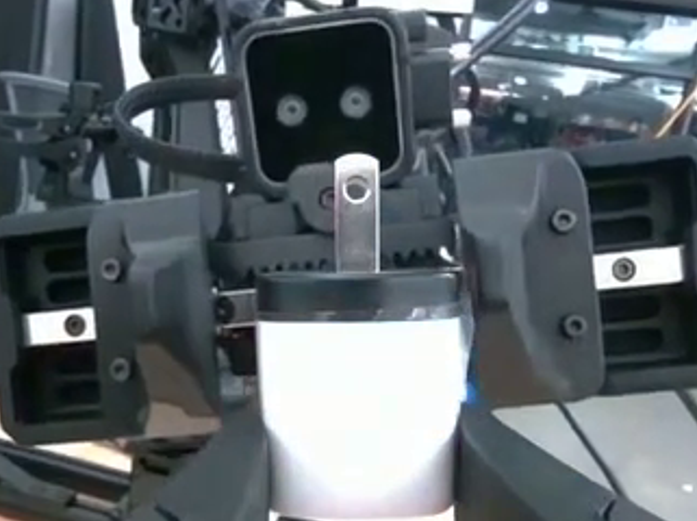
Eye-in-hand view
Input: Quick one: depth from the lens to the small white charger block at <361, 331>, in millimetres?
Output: 95 mm.
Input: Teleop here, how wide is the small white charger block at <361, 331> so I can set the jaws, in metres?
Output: 0.028 m.
